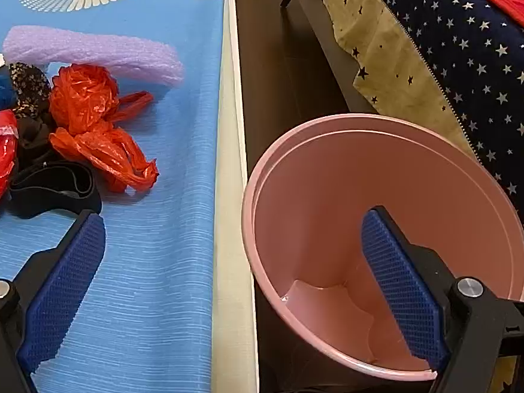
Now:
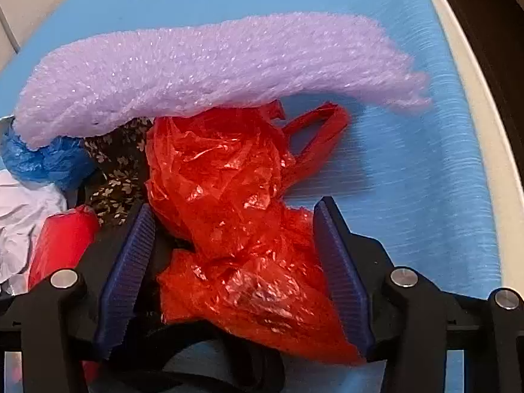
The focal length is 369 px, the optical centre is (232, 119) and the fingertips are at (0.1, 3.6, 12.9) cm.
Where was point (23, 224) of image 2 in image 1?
out of view
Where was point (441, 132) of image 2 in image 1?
[198, 106]
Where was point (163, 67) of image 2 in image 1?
[71, 44]
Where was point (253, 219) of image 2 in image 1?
[96, 115]
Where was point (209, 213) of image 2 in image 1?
[78, 106]
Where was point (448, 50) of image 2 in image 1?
[218, 72]
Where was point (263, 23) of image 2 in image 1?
[117, 38]
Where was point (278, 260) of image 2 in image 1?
[105, 136]
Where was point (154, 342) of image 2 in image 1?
[38, 176]
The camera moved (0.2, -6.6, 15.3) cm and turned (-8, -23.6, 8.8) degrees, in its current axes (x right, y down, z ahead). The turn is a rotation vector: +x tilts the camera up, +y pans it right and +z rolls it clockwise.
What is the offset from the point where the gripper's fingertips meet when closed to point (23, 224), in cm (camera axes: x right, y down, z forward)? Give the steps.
Match in image 1: out of view, so can't triangulate
Depth ≈ 17.7 cm
Right of the camera ≈ -11.7 cm
Down from the camera ≈ 5.9 cm
Offset = (right, down, depth) - fingertips = (-11.7, 5.9, 17.7) - (0.1, 3.6, 12.9) = (-11.8, 2.3, 4.8) cm
Would closing now pinch that exact spot? no
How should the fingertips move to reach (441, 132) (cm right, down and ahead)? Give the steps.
Match in image 1: (198, 106)
Lens distortion: too large to triangulate
Depth ≈ 14.5 cm
Right of the camera ≈ 9.3 cm
Down from the camera ≈ 0.6 cm
Offset = (right, down, depth) - fingertips = (9.3, 0.6, 14.5) - (0.1, 3.6, 12.9) = (9.2, -3.0, 1.6) cm
Would closing now pinch that exact spot? no
